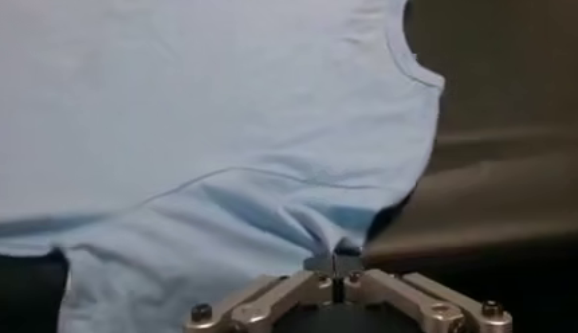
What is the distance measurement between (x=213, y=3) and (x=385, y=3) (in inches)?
6.94

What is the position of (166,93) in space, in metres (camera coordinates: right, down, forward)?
(-0.099, -0.060, 0.364)

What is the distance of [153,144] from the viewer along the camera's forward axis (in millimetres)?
326

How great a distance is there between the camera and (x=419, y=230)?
269mm

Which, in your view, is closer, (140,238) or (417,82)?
(140,238)

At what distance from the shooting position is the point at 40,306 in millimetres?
251

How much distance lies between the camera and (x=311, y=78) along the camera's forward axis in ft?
1.20

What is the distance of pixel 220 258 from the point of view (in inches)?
10.41

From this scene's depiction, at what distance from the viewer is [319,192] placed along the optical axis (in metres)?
0.28

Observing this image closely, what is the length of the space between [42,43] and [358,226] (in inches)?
13.71

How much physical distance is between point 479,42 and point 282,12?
191mm

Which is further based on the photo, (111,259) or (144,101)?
(144,101)

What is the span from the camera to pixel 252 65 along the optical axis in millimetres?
384

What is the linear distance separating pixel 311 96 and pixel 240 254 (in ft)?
0.48

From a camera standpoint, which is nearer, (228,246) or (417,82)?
(228,246)

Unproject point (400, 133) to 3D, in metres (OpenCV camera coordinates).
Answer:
(0.082, -0.024, 0.321)

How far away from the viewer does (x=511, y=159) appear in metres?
0.30

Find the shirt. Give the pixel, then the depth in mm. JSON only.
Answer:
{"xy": [149, 78], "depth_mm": 378}
